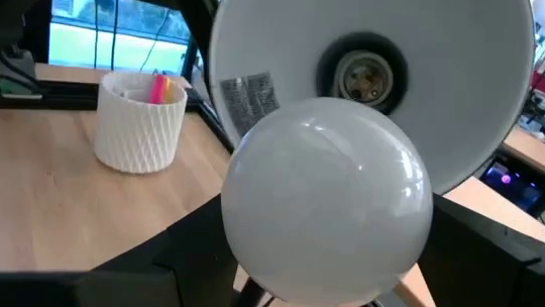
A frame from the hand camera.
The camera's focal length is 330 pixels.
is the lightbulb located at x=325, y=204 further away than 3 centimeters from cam Yes.
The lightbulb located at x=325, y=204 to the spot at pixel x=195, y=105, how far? 70.3 centimeters.
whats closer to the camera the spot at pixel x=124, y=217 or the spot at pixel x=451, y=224 The spot at pixel x=451, y=224.
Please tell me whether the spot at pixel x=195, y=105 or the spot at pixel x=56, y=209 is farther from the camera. The spot at pixel x=195, y=105.
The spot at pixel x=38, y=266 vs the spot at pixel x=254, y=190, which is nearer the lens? The spot at pixel x=254, y=190.
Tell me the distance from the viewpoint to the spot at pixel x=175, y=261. 6.3 centimeters.
